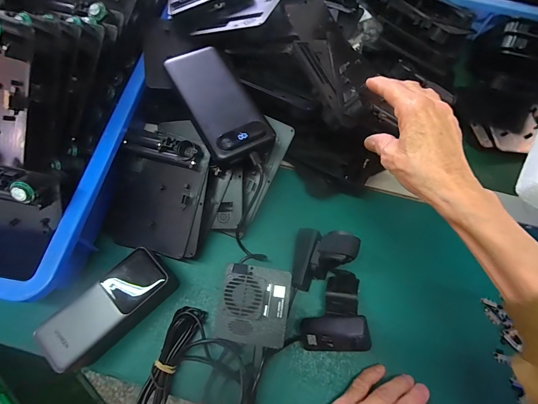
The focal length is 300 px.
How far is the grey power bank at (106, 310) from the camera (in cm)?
31.7
